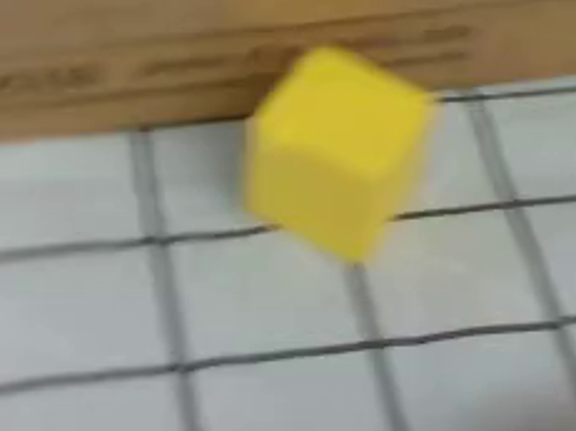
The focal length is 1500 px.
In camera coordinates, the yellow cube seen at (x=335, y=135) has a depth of 37.9cm.
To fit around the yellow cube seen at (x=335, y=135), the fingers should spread 4.5cm.
